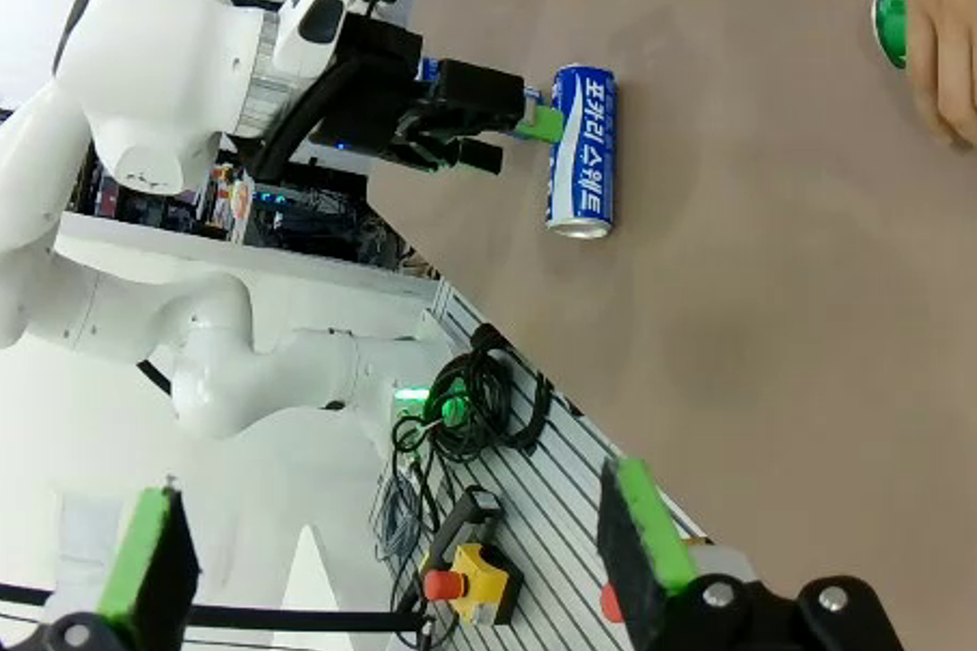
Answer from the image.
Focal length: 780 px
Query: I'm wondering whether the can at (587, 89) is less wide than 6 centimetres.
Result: Yes
